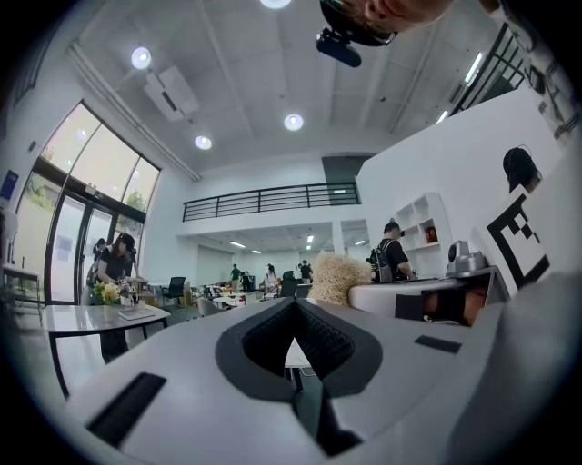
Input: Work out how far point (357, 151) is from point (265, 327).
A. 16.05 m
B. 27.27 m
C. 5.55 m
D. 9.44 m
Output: C. 5.55 m
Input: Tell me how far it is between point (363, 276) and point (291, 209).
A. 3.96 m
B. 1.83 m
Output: A. 3.96 m
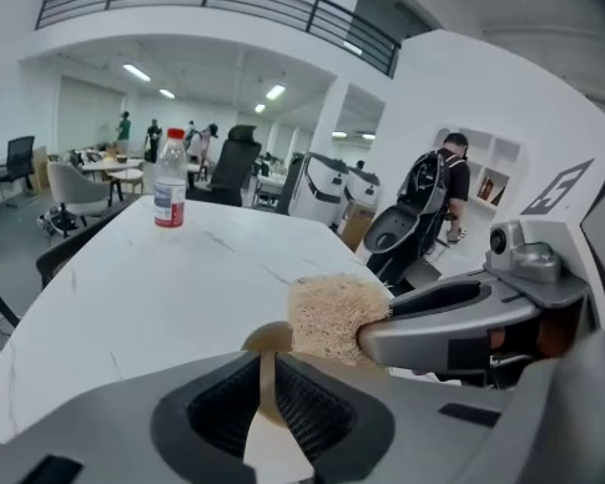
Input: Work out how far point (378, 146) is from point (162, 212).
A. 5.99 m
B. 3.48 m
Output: B. 3.48 m
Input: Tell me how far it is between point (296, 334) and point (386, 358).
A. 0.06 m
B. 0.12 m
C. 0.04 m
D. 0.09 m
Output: A. 0.06 m
